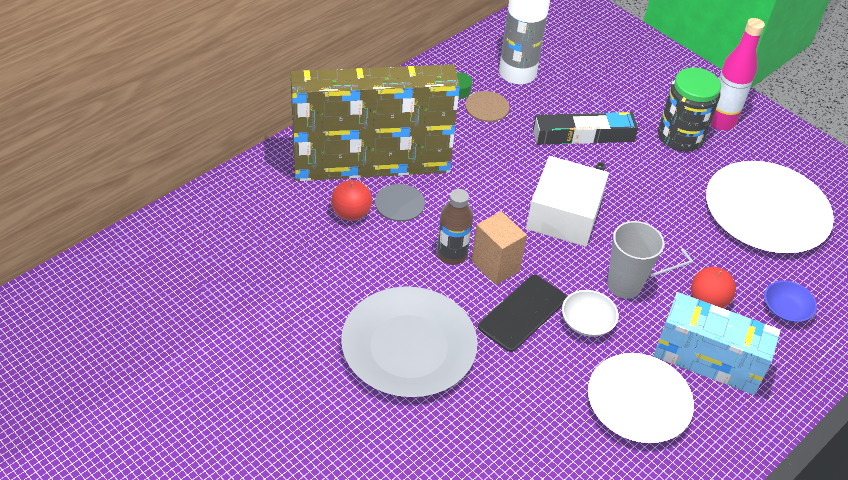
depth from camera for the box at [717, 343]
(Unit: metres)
1.61 metres
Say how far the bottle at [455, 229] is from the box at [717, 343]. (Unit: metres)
0.44 metres
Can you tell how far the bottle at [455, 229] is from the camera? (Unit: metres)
1.73 metres
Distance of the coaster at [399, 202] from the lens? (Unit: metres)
1.88 metres
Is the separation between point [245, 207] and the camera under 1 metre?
No
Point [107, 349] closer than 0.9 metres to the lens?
No
